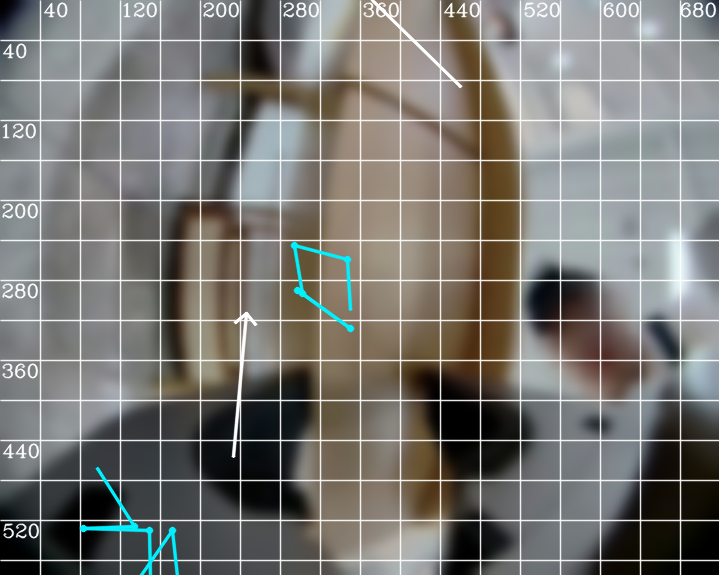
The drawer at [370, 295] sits 78 millimeters from the camera.
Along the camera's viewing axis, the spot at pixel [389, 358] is 84 millimeters out.
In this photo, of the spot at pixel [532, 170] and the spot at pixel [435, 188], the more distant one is the spot at pixel [532, 170].
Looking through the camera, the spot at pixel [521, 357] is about 1878 millimeters away.
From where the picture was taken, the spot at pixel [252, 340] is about 826 millimeters away.
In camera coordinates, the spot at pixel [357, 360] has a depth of 78 millimeters.
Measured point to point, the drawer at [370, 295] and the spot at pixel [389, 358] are 31 millimeters apart.
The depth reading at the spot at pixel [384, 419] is 85 millimeters.
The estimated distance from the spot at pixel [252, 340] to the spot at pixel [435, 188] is 958 millimeters.
